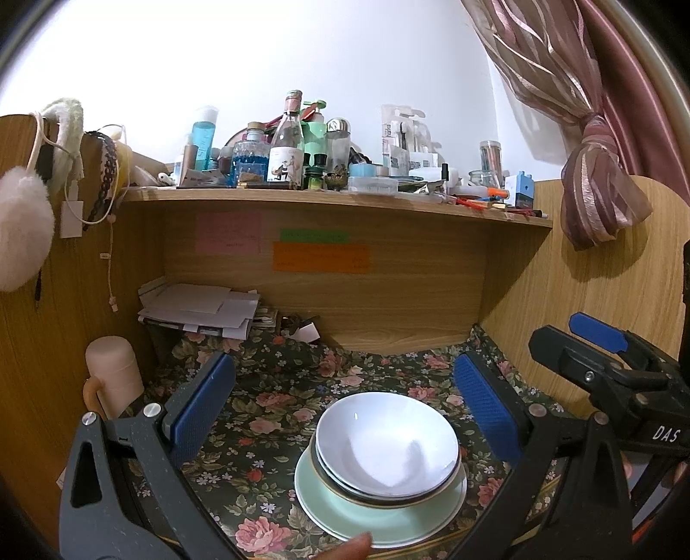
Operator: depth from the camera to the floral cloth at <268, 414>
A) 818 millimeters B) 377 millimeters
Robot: B
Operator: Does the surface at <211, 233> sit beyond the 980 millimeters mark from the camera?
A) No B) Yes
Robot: A
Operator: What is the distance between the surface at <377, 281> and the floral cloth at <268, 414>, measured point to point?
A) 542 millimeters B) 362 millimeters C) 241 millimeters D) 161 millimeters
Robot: B
